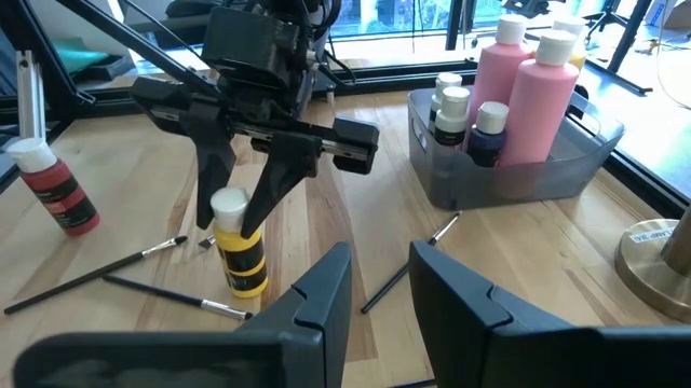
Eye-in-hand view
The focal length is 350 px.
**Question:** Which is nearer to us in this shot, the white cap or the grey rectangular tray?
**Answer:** white cap

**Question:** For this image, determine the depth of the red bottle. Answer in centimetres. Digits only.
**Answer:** 31.8

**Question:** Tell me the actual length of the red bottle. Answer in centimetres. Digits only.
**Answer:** 10.1

